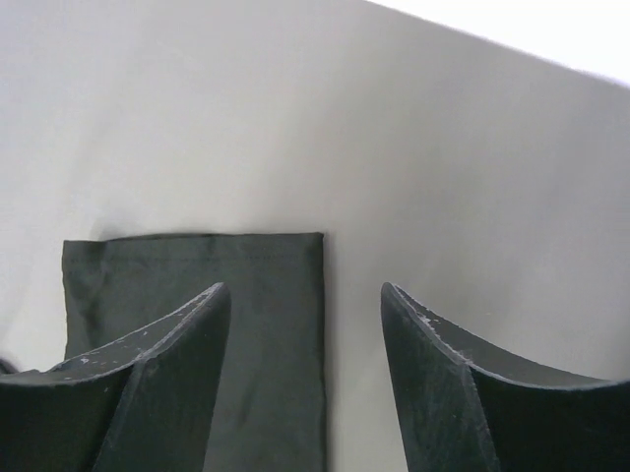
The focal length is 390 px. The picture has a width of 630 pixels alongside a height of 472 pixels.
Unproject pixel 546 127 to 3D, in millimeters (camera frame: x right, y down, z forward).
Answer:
(112, -54, 185)

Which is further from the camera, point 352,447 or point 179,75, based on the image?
point 179,75

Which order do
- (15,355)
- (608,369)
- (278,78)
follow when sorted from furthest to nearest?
(15,355), (278,78), (608,369)

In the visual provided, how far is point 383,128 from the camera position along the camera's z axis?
20.5 centimetres

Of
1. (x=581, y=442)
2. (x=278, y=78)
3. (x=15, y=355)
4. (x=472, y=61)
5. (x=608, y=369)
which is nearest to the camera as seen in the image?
(x=581, y=442)

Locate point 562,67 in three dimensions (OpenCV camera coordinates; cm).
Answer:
(12.1, -8.4, 18.6)

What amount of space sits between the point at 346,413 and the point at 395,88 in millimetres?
171

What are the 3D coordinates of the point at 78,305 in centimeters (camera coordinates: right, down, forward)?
(-14.2, 4.0, 22.9)

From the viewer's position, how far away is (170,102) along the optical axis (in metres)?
0.239

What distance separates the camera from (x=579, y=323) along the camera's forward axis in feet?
0.572

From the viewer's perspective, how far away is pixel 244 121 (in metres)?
0.225

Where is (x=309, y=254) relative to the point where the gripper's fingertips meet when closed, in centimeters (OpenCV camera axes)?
(0.1, -1.2, 5.6)

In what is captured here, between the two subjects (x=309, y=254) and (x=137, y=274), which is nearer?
(x=309, y=254)

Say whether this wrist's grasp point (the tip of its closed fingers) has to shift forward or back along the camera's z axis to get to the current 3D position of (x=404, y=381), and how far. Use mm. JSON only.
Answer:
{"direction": "back", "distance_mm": 34}

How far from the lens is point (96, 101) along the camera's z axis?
0.832 feet

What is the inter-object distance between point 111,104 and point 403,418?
25.3 cm

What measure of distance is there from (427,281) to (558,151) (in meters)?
0.088

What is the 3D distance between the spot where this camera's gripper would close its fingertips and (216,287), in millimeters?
34

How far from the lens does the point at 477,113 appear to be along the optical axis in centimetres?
19.3

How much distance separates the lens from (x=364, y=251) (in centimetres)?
20.1

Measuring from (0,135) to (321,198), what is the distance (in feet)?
0.792

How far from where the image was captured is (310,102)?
21.6 centimetres

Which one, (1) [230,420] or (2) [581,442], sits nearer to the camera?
(2) [581,442]

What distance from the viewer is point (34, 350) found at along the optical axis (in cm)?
24.6

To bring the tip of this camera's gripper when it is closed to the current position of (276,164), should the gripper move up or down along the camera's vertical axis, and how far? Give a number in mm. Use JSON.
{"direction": "up", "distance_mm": 62}

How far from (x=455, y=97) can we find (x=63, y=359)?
278mm

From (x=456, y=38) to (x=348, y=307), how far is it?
0.151m
